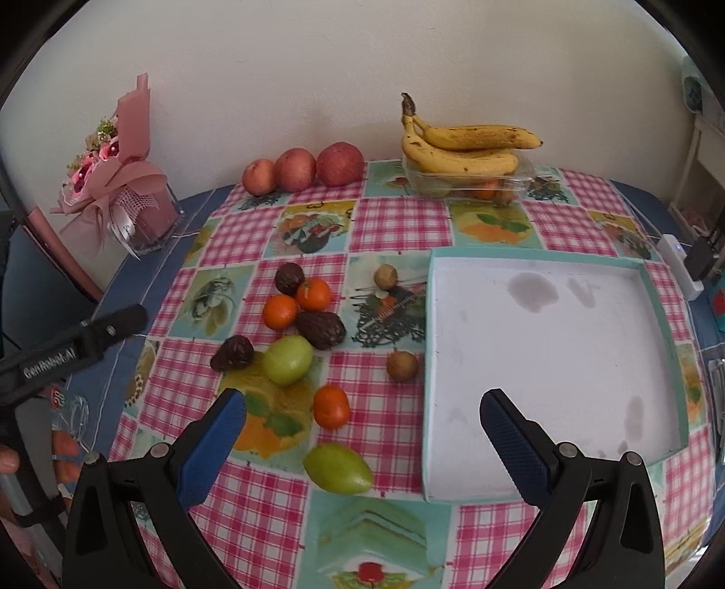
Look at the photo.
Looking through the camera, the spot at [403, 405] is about 22 centimetres away.
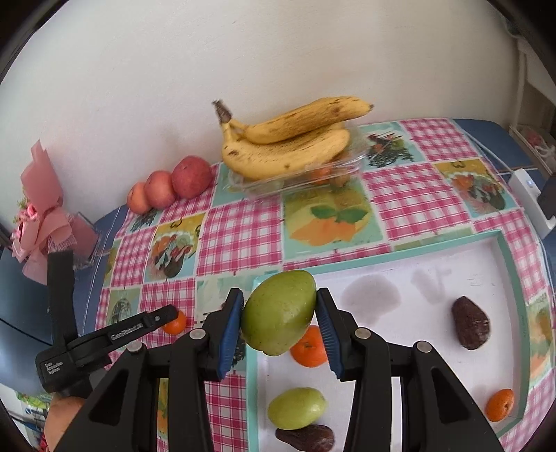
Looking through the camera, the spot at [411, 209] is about 22 centimetres away.
